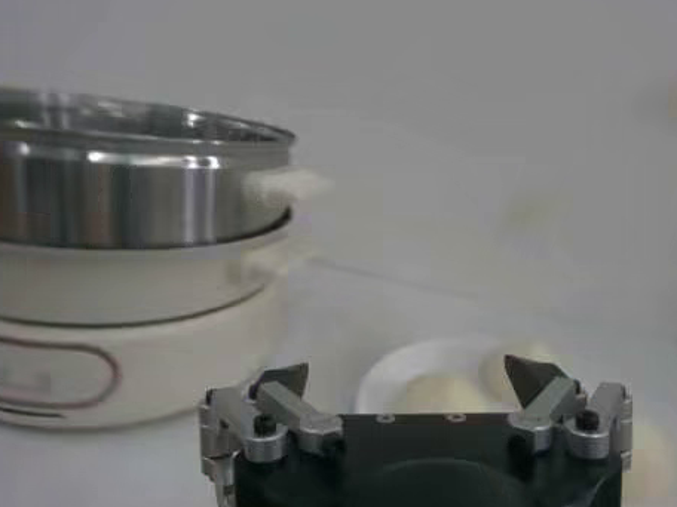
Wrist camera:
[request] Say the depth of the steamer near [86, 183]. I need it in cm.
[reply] 29.9
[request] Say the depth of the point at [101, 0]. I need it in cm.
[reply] 77.7
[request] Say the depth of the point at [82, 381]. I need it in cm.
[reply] 34.0
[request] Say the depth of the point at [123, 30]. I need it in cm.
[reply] 77.7
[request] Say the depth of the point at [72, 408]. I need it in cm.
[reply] 35.0
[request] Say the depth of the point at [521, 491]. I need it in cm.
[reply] 12.6
